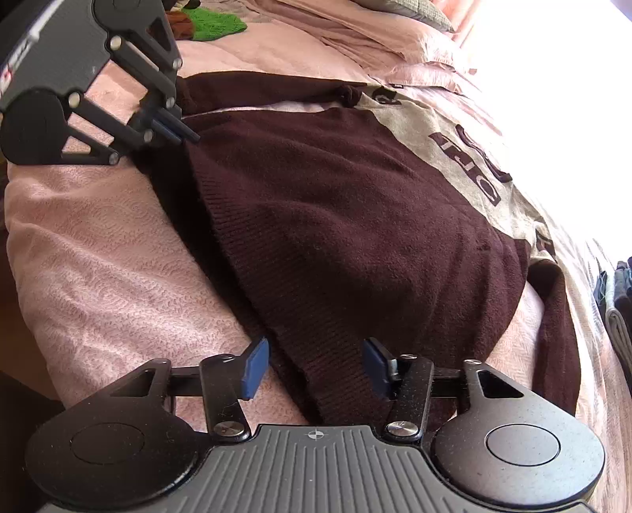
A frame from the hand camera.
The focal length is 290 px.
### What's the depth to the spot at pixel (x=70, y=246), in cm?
roughly 13.3 cm

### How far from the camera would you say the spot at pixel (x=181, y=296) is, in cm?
roughly 15.4 cm

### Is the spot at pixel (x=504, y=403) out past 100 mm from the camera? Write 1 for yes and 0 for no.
0

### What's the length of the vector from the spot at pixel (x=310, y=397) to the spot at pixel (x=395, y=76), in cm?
roughly 69.1 cm

